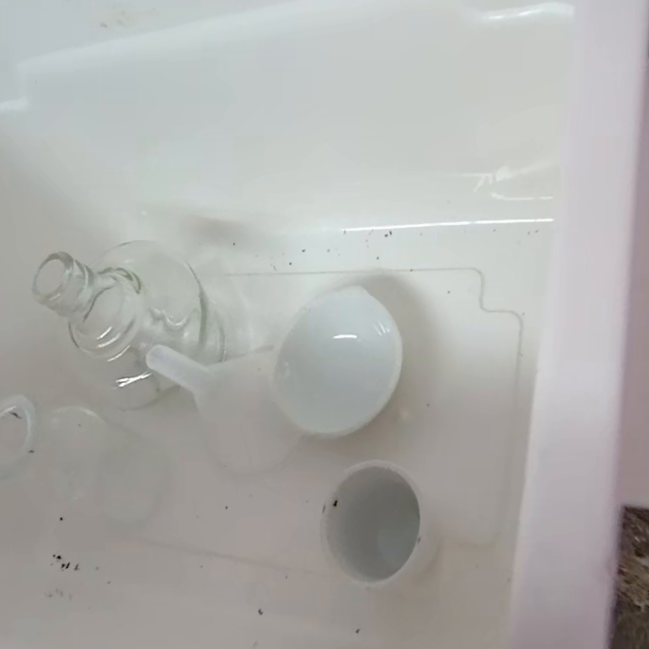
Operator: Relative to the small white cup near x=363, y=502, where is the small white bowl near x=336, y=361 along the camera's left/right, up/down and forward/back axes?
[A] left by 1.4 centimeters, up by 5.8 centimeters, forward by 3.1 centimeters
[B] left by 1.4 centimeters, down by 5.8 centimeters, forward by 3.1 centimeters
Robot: [A]
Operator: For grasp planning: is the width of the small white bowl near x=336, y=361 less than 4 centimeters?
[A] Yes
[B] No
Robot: [B]
